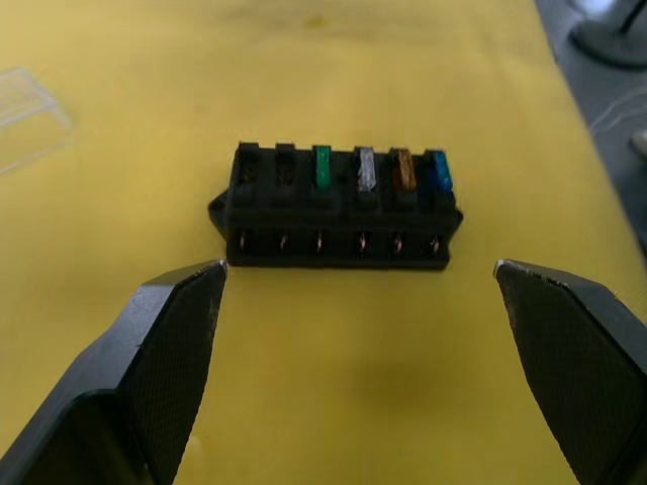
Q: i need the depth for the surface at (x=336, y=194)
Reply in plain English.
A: Measured from the camera, the surface at (x=336, y=194) is 15.9 cm away.
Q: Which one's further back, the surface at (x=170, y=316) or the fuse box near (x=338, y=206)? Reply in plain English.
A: Checking the surface at (x=170, y=316) against the fuse box near (x=338, y=206), the farther from the camera turns out to be the fuse box near (x=338, y=206).
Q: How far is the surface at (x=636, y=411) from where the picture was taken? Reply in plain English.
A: The camera sees the surface at (x=636, y=411) at a depth of 5.8 cm.
